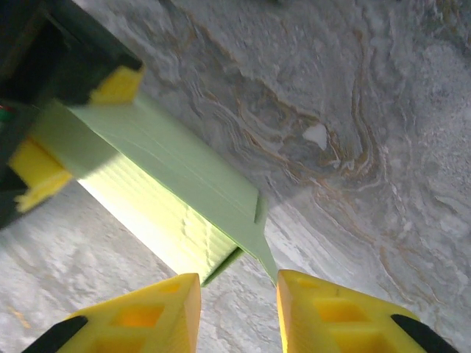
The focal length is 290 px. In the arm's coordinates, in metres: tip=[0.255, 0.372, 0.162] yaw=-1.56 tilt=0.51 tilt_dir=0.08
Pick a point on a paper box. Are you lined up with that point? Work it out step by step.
Paper box: pixel (163, 177)
Where the gripper would land: (245, 231)
Gap right in the image ≈ -0.028 m
Gap up in the image ≈ 0.036 m
Image right, in the arm's axes = (cos(yaw), sin(yaw)) = (cos(-1.56), sin(-1.56)) = (0.011, -1.000)
Image up, in the arm's axes = (-sin(yaw), cos(yaw)) = (1.000, 0.011)
Move = gap right × image right + gap up × image up = -0.028 × (0.011, -1.000) + 0.036 × (1.000, 0.011) = (0.036, 0.028) m
New position = tip + move = (0.255, 0.372) + (0.036, 0.028) = (0.291, 0.400) m
Distance to move = √(0.036² + 0.028²) = 0.046 m
Lined up (within 0.02 m)? 0.046 ≥ 0.02, so no
